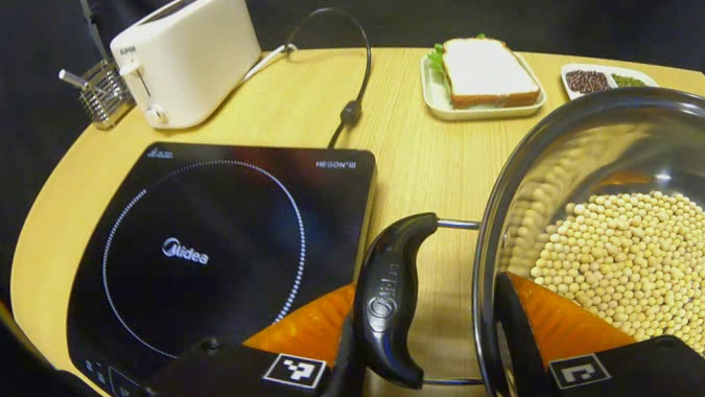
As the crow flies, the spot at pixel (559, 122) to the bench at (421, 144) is 18 centimetres.
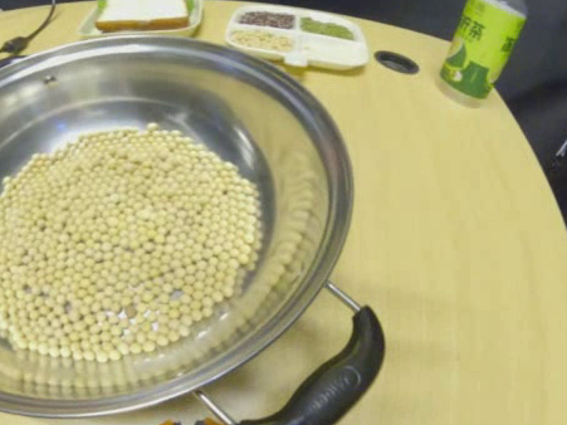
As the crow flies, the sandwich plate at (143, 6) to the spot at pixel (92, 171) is 33 centimetres.
